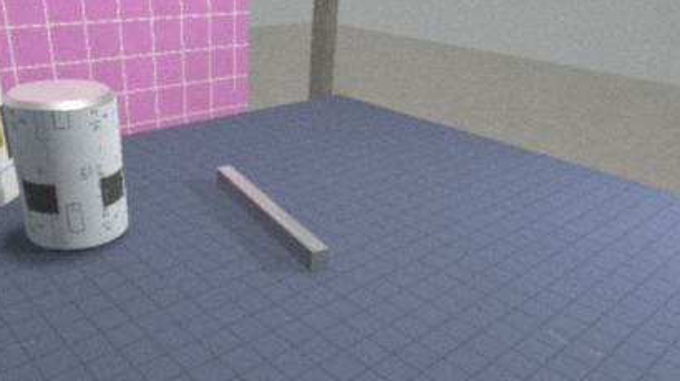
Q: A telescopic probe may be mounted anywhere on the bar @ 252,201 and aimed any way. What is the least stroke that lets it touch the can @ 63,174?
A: 3.8 in
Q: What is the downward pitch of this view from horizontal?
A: 23 deg
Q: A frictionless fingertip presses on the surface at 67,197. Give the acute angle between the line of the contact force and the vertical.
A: 90 deg
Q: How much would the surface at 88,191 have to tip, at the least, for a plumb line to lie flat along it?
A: 0 deg
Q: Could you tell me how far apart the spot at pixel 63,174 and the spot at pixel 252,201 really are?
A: 5.9 in
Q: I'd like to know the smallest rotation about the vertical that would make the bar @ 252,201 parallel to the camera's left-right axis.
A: 57 deg
